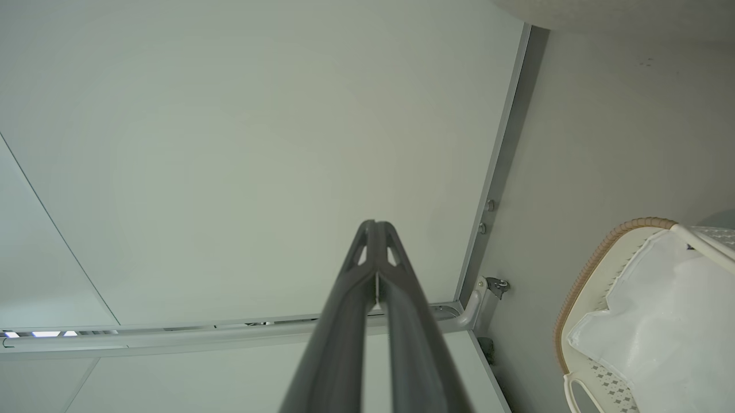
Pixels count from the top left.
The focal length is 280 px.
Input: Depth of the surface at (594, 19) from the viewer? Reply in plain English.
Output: The depth is 28.7 cm.
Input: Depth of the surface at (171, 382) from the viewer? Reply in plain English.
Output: The depth is 80.6 cm.
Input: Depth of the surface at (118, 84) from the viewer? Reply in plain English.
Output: The depth is 58.8 cm.
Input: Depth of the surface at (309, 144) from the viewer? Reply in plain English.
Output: The depth is 72.2 cm.
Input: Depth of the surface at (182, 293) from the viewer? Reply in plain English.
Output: The depth is 96.0 cm.
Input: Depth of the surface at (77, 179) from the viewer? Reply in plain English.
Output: The depth is 68.5 cm.
